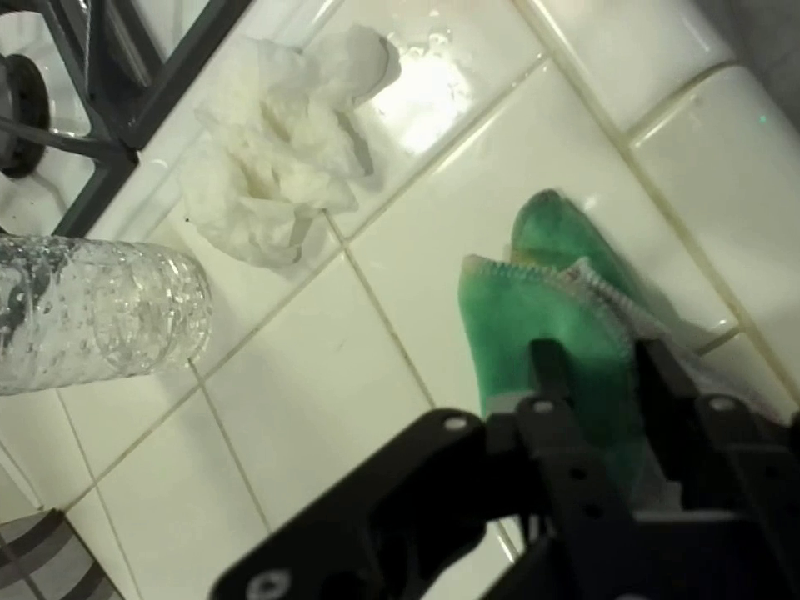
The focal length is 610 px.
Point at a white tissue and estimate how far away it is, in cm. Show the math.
Position in the image: (272, 163)
Opposite edges: (251, 263), (304, 55)
Span in pixels = √((304 - 251)² + (263 - 55)²) = 215 px
True span ≈ 9.0 cm
Distance = focal length · true span / span in pixels = 610 · 9.0 / 215 = 25.5 cm
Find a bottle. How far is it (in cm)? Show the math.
Position in the image: (80, 311)
Opposite edges: (82, 239), (82, 382)
Span in pixels = 382 - 239 = 143 px
True span ≈ 6.1 cm
Distance = focal length · true span / span in pixels = 610 · 6.1 / 143 = 26.0 cm
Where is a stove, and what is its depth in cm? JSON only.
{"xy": [54, 163], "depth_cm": 41.9}
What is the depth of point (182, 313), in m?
0.287
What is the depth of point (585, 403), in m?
0.167
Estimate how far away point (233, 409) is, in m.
0.297
